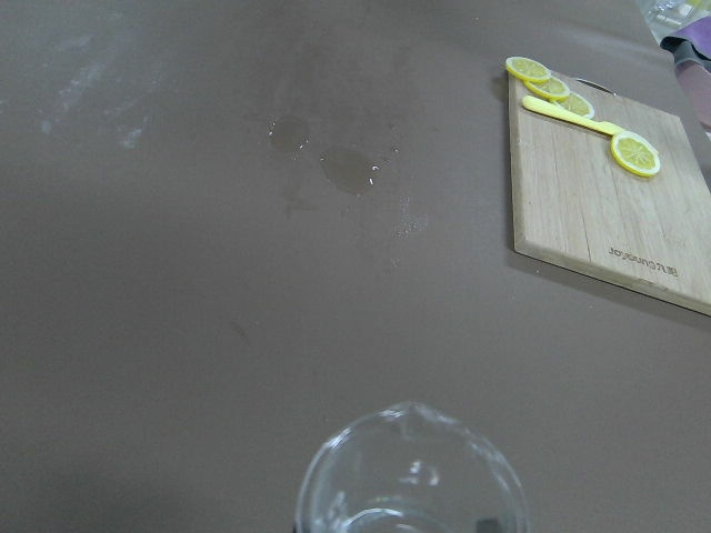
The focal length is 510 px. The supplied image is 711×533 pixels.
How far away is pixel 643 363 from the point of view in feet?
1.354

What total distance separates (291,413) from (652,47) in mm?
878

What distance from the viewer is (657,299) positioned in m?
0.464

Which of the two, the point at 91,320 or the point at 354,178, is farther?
the point at 354,178

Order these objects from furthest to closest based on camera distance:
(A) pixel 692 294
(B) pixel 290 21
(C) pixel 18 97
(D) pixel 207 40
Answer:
(B) pixel 290 21 → (D) pixel 207 40 → (A) pixel 692 294 → (C) pixel 18 97

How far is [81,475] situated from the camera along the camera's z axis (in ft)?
0.855

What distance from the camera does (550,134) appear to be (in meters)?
0.557

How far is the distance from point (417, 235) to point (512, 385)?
0.142 metres

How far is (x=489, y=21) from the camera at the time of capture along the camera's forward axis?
2.415ft

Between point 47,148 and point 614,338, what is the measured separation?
1.537 feet

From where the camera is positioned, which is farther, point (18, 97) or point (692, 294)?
point (692, 294)

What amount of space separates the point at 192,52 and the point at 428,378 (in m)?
0.386

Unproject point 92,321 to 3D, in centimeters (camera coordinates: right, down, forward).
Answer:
(-16.0, 3.4, 31.2)

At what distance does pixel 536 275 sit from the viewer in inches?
17.39

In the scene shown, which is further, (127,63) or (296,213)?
(127,63)

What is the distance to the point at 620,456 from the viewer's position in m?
0.354

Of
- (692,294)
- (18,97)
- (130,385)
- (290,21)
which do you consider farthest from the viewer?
(290,21)

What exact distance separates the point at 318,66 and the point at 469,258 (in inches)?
10.73

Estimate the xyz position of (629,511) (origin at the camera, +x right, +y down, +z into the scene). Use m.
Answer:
(0.176, 0.160, 0.331)

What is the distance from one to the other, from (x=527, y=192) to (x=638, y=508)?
0.894ft

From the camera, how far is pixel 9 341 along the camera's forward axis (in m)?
0.291

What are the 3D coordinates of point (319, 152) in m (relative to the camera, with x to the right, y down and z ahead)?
(-0.034, -0.101, 0.463)

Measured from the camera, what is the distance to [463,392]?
351 millimetres
